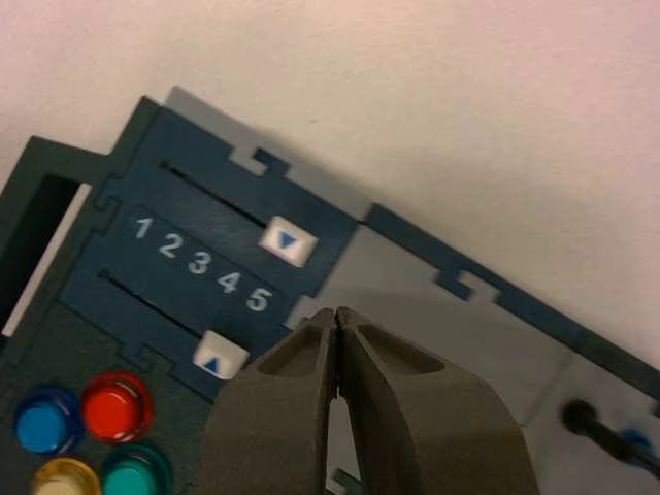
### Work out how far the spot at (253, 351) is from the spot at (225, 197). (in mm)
About 65 millimetres

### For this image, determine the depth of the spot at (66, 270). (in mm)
About 186 millimetres

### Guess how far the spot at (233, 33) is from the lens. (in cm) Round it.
About 26 centimetres

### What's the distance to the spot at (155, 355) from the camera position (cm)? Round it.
About 18 centimetres

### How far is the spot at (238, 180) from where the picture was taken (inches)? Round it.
About 7 inches

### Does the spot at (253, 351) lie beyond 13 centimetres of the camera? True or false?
True

